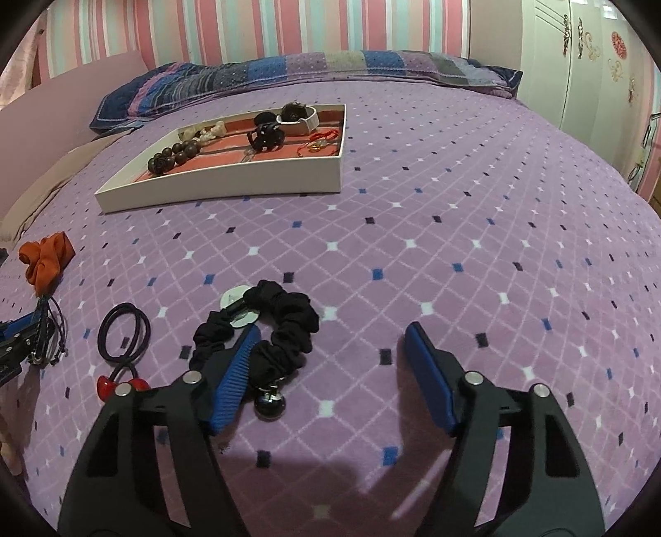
| the point at (467, 393)-to-point at (207, 64) depth gap | 44.2 in. |
| the black fabric scrunchie seen at (285, 326)-to-point at (349, 311) depth gap | 1.0 in. |
| the point at (227, 274)-to-point at (488, 154) depth gap | 5.5 in. |
| the point at (433, 137)-to-point at (231, 72) depth gap | 19.3 in. |
| est. distance the point at (349, 311) to the black fabric scrunchie seen at (285, 326) | 1.5 in. |
